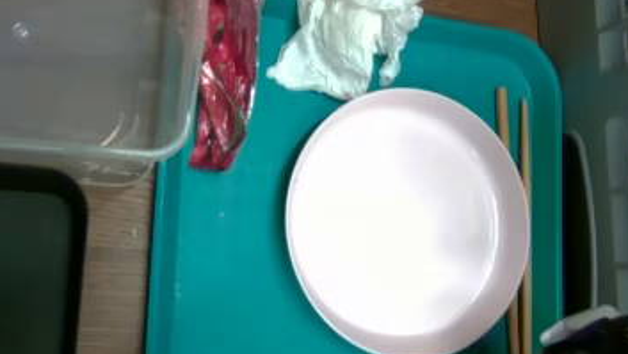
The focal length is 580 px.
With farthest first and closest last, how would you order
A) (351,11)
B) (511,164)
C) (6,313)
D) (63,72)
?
(511,164)
(351,11)
(63,72)
(6,313)

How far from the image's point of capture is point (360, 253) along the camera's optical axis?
0.409 meters

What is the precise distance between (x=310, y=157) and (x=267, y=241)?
0.212 ft

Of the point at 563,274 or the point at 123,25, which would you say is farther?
the point at 563,274

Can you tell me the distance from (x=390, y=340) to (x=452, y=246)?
85 mm

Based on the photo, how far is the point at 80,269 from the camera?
1.118 ft

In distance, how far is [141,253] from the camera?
357 millimetres

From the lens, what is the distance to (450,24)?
1.481 ft

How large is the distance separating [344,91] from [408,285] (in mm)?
145

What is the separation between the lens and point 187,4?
0.954ft

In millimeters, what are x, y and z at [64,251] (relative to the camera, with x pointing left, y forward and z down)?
(154, 341, 46)

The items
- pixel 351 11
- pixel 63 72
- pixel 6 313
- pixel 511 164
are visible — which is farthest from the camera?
pixel 511 164

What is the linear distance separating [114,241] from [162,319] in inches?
2.28

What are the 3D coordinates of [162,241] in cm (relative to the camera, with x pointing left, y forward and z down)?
(9.6, 35.7, 4.1)

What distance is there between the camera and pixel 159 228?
0.354 m

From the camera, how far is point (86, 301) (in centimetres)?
34.0

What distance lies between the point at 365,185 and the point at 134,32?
189mm

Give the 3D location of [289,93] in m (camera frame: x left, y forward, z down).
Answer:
(0.019, 0.411, -0.058)

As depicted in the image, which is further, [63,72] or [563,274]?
[563,274]

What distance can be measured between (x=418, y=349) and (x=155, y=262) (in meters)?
0.193

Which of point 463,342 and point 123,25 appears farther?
point 463,342

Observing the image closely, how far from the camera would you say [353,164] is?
0.417 metres

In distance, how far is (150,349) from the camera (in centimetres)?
34.2
